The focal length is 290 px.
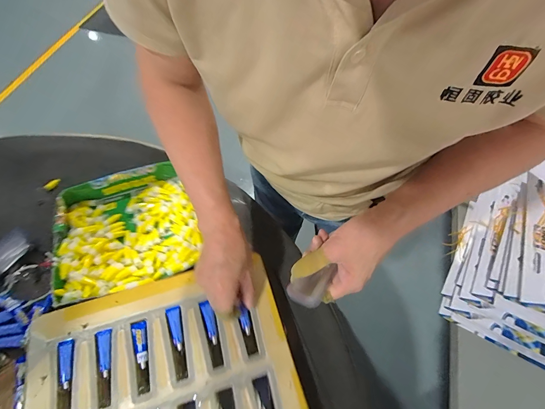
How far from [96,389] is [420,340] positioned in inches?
45.84

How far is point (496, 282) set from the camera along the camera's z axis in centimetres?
37.3

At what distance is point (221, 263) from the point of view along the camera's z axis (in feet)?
1.244

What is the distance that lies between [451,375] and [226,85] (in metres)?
0.498

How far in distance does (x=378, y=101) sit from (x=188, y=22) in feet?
0.539

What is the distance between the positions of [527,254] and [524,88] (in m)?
0.242

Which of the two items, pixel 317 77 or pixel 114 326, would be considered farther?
pixel 114 326

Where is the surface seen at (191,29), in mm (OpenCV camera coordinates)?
(-67, -145, 238)

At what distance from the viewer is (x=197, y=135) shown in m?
0.377

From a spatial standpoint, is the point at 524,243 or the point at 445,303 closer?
the point at 524,243

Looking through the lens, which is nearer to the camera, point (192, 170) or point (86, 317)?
point (192, 170)

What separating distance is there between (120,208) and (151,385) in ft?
1.001

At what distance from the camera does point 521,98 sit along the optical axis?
8.18 inches

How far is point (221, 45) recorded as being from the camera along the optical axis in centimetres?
24.1

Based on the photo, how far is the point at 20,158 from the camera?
1.924ft

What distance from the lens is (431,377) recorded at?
106.1 cm

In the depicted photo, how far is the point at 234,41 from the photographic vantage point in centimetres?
23.1

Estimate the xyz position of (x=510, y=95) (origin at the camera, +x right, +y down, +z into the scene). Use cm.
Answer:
(17.1, -7.8, 20.7)

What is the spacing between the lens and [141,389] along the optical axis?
378 mm

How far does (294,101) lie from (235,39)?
0.068m

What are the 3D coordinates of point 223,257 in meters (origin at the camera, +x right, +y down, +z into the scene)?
(-0.065, 0.070, 0.383)

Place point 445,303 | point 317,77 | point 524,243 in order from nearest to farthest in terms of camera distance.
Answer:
point 317,77 < point 524,243 < point 445,303

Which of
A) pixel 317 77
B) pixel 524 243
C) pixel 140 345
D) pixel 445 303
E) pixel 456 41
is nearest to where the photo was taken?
pixel 456 41
